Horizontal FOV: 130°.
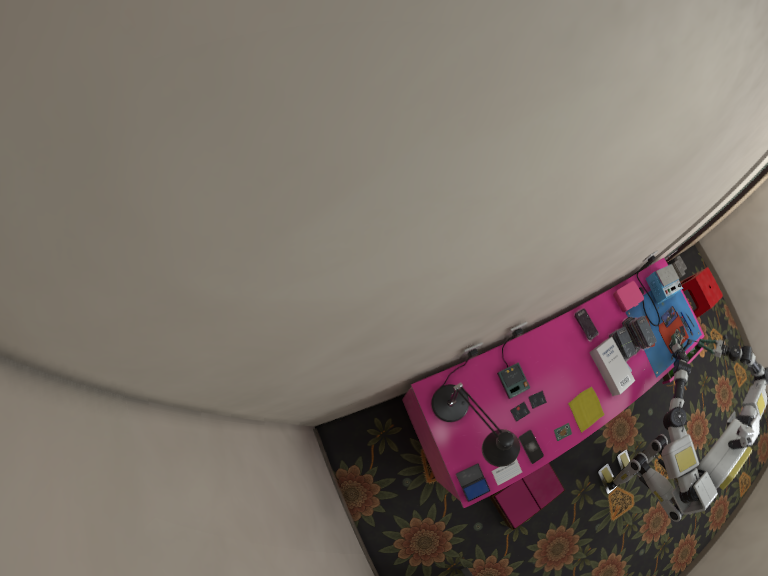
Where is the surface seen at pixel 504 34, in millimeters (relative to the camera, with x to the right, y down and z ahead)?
(77, -162, 165)

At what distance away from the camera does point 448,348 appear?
115.1 centimetres

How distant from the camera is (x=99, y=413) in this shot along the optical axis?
0.361 meters

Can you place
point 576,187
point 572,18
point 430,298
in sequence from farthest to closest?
point 430,298 > point 576,187 > point 572,18

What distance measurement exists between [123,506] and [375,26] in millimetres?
611

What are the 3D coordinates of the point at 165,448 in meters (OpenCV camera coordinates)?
(-0.412, 0.302, 0.498)

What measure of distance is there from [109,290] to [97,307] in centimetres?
3.4

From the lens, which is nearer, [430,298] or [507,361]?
[430,298]

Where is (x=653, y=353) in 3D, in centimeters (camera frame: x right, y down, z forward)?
(153.0, 37.2, 147.9)

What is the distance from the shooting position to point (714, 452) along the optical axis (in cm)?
91.1

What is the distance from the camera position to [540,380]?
4.748 feet

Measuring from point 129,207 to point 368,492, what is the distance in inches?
86.01

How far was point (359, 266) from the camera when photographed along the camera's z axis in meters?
0.376

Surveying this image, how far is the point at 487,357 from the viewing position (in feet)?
4.910

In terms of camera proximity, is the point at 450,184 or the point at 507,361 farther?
the point at 507,361

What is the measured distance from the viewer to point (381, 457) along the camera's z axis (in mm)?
1986

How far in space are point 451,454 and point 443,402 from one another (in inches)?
9.27

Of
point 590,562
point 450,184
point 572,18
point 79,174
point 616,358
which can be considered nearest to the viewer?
point 79,174

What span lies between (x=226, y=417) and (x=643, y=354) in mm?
1995

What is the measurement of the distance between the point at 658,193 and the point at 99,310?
38.91 inches

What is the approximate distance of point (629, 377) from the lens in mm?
1367

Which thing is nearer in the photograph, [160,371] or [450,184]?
[450,184]

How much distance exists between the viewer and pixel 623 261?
1.194 m
